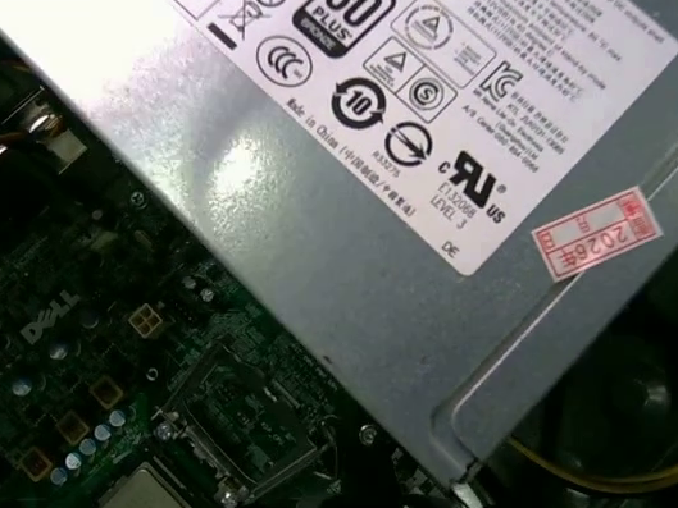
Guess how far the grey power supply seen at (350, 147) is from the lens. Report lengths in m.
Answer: 0.064
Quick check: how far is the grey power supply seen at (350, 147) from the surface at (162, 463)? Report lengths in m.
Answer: 0.169
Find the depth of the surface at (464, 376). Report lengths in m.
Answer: 0.060
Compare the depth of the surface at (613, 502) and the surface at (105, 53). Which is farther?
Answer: surface at (613, 502)
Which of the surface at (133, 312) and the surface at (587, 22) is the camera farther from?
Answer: surface at (133, 312)
